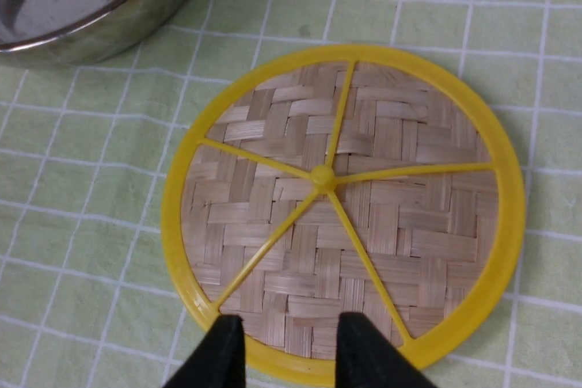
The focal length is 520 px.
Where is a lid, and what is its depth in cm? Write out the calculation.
Pixel: (346, 208)
Edge pixels: (163, 247), (522, 178)
Size in pixels = sqrt((522 - 163)^2 + (247 - 178)^2) = 366 px
Physical size ≈ 22.0 cm
Depth = focal length * physical size / size in pixels = 520 * 22.0 / 366 = 31.3 cm
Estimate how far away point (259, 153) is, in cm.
33.0
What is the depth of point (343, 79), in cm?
34.2
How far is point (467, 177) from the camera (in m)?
0.30
